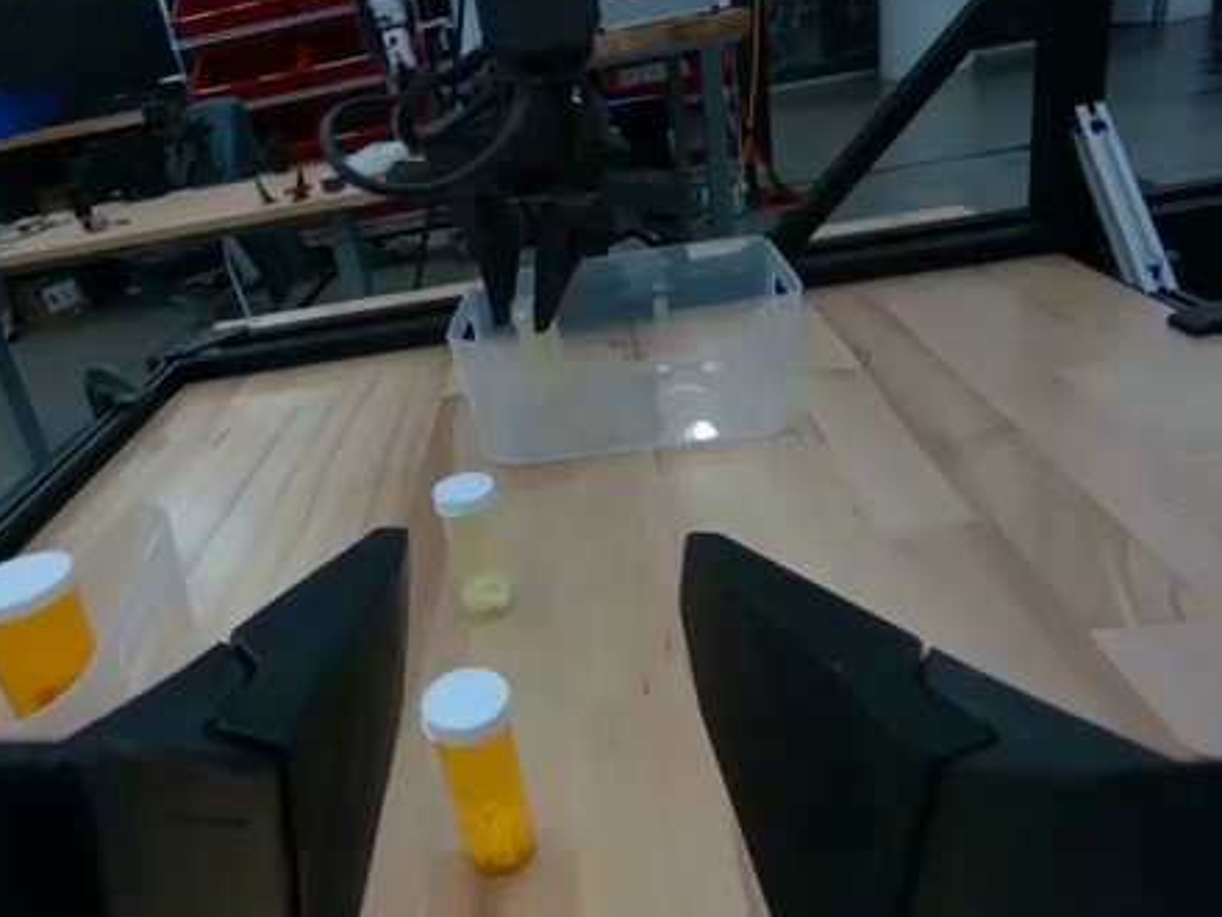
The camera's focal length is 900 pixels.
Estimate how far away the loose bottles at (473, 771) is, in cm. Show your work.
True span: about 2.2 cm
Edge pixels: (443, 776), (517, 764)
Span in the image = sqrt((517 - 443)^2 + (776 - 764)^2) = 75 px
Depth = focal length * true span / span in the image = 900 * 2.2 / 75 = 26.4 cm
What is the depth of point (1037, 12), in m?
0.627
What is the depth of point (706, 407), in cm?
50.4
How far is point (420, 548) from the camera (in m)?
0.466
